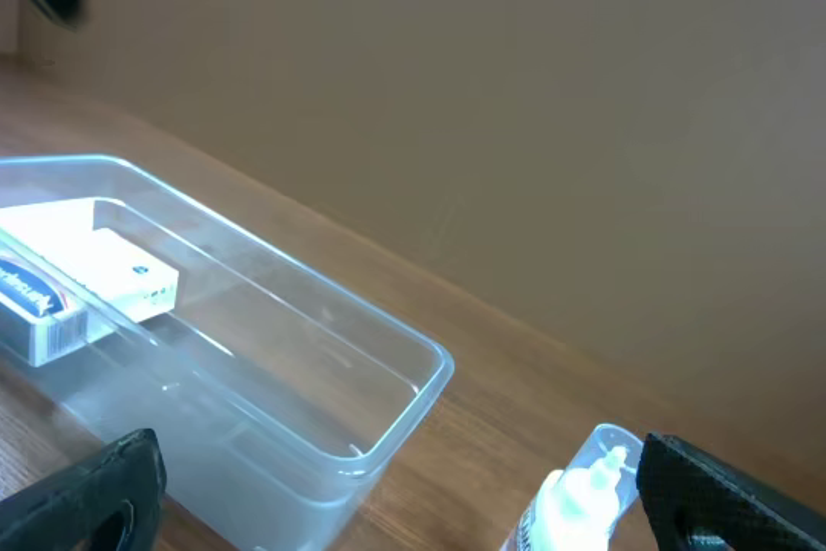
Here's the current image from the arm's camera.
**Question:** Given the gripper's current pointing direction, how far ahead of the fingertips is the white bottle @ (588, 495)?
1. 0.088 m
2. 0.351 m
3. 0.044 m
4. 0.176 m
**Answer:** 1

**Question:** How far do I need to slide sideways to line up with the white bottle @ (588, 495)?
1. 0.077 m left
2. 0.077 m right
**Answer:** 2

**Question:** What vertical jog, in the gripper's own frame, puts the fingertips in line with the white bottle @ (588, 495)?
1. 0.110 m down
2. 0.110 m up
**Answer:** 1

